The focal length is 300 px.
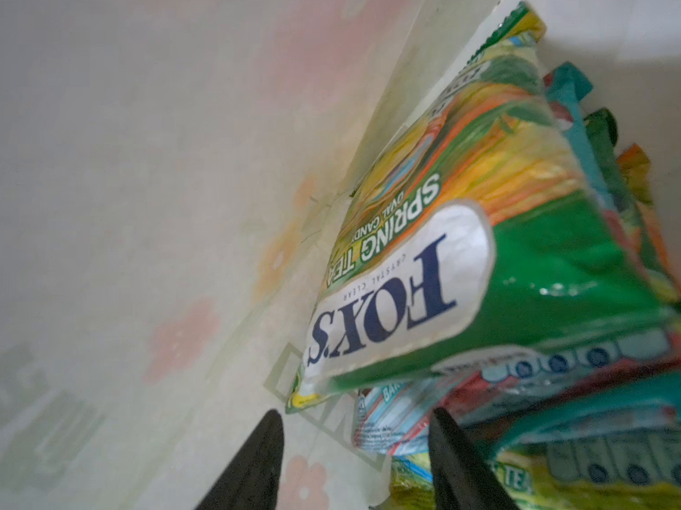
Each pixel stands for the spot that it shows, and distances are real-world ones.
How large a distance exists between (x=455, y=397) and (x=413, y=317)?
0.037 metres

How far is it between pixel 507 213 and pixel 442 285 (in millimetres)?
23

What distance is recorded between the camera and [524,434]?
8.3 centimetres

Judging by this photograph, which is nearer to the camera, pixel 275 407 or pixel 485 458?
pixel 485 458

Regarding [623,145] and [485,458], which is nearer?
[485,458]

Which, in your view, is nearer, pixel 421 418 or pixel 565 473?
pixel 565 473

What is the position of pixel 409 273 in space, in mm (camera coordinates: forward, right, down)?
(93, 22, 5)

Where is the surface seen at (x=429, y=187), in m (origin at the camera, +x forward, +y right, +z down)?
(0.099, 0.030, -0.021)

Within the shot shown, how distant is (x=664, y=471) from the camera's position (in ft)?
0.227

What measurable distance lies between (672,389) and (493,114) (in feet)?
0.253

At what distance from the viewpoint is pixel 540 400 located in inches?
3.16

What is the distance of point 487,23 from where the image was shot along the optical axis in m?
0.139

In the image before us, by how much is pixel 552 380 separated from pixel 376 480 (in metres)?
0.119

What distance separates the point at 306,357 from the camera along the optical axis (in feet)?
0.436

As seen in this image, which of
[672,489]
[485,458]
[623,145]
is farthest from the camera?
[623,145]

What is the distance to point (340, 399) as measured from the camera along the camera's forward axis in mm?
168

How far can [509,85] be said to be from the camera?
3.88 inches

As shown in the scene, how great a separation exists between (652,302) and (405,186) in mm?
83

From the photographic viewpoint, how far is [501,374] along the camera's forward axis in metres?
0.087

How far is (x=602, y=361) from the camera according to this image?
0.227 ft

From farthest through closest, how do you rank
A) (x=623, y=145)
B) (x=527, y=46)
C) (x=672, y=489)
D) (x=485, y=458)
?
(x=623, y=145) > (x=527, y=46) > (x=485, y=458) > (x=672, y=489)

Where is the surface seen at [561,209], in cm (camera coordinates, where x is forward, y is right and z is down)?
(6.1, 4.7, -0.9)

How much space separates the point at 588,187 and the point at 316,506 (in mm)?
161
